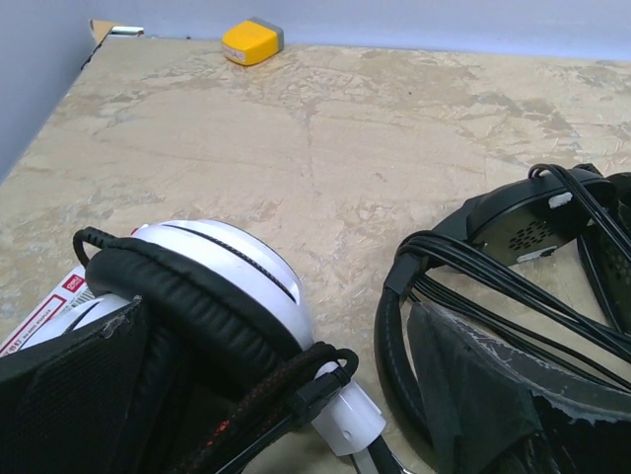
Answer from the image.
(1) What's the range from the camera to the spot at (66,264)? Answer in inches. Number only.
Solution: 10.5
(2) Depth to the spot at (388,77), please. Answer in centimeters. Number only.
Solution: 40.3
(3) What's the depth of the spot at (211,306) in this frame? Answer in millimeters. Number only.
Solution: 131
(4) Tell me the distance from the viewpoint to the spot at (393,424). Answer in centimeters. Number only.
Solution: 21.1
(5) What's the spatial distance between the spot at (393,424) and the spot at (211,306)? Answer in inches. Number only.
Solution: 5.1
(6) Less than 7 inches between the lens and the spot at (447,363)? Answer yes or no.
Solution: Yes.
